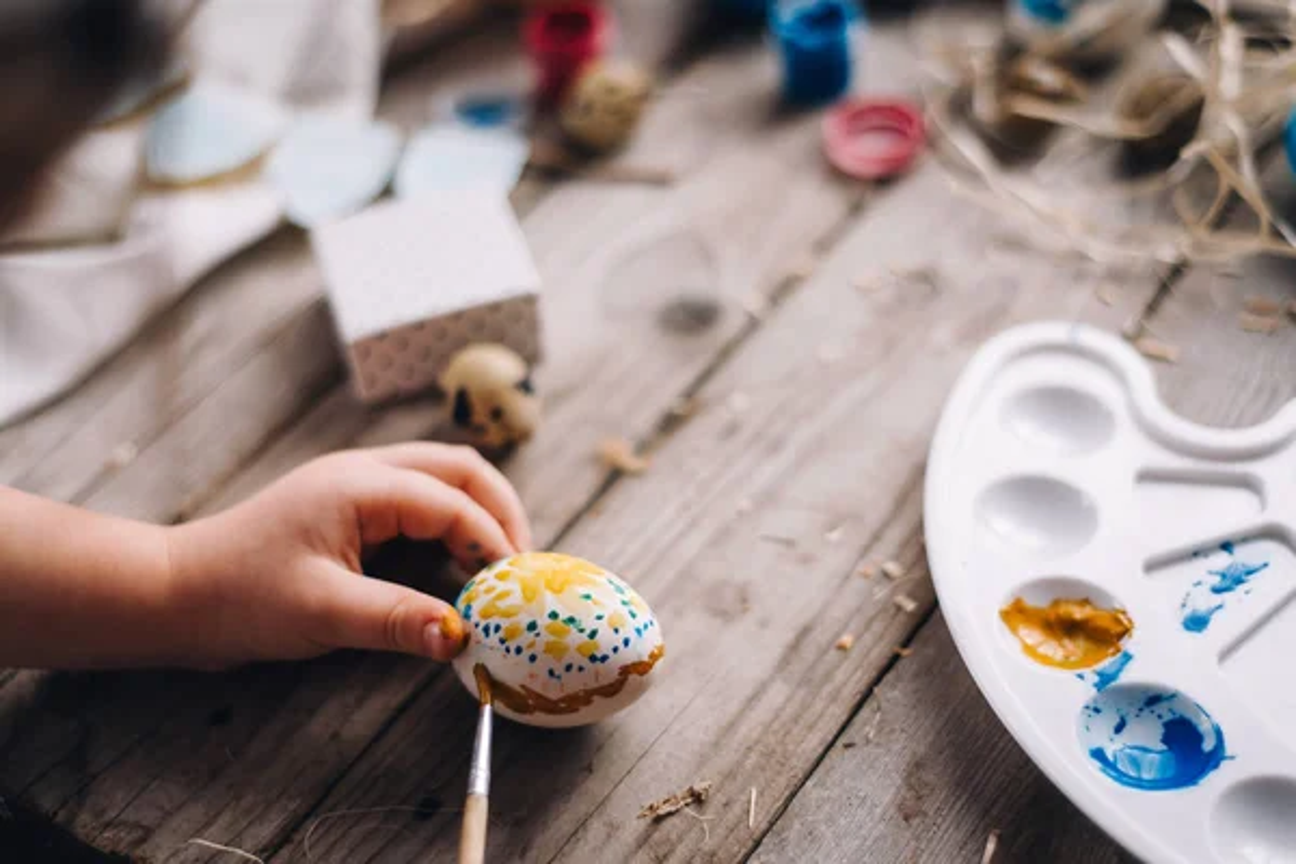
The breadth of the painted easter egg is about 4 centimeters.
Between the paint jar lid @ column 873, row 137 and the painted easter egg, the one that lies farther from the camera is the paint jar lid.
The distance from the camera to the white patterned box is 61 centimeters.
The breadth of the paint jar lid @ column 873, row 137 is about 4 centimeters.
